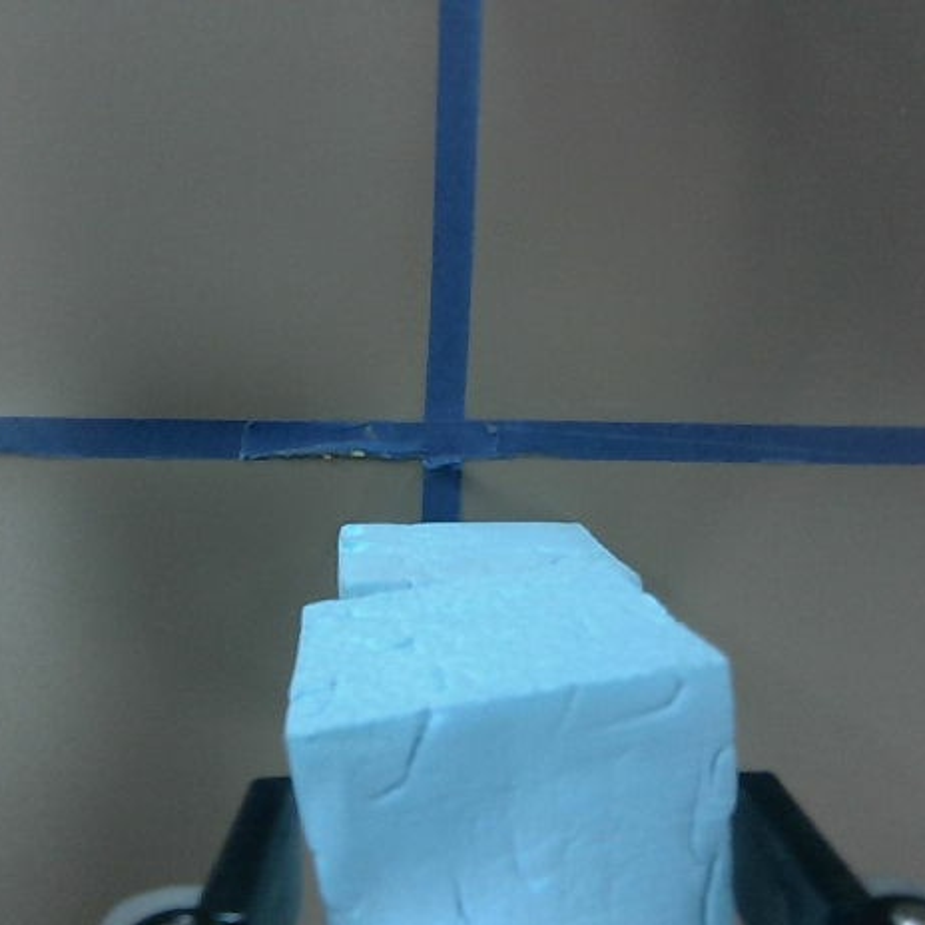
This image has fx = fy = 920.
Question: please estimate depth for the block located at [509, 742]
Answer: approximately 5.1 inches

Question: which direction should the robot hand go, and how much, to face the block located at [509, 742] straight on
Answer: left: 0.1 inches, up: 0.9 inches

